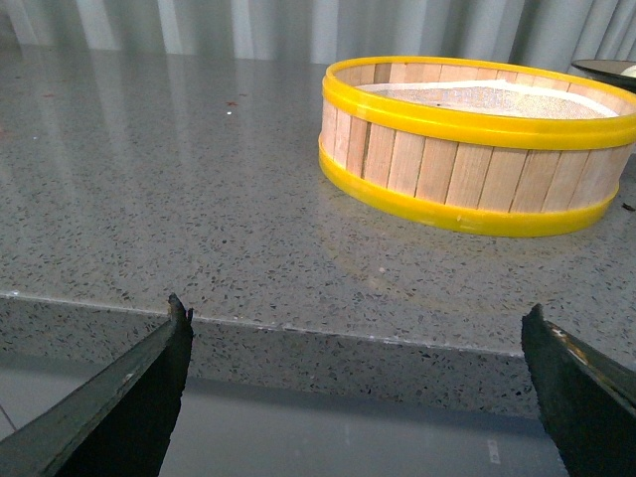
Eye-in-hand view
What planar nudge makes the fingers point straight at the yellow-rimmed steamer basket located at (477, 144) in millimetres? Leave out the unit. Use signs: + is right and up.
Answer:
74, 12
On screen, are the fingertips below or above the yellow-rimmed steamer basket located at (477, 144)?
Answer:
Below
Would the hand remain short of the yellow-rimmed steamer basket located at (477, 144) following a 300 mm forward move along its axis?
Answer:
No
